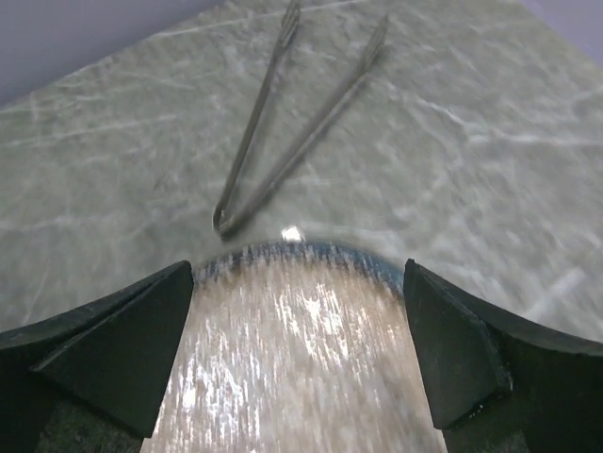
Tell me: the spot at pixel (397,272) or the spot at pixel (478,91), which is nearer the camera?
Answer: The spot at pixel (397,272).
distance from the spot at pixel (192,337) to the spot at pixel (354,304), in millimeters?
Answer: They're about 128 mm apart.
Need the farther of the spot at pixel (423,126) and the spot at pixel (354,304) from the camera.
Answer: The spot at pixel (423,126) is further.
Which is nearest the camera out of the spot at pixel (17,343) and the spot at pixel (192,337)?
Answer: The spot at pixel (17,343), I think.
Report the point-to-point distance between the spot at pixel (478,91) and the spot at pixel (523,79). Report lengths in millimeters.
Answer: Approximately 47 mm.
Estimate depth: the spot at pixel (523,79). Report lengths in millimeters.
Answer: The camera is 367 mm from the spot at pixel (523,79).
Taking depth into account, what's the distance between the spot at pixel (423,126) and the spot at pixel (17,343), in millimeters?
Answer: Estimated: 351 mm.
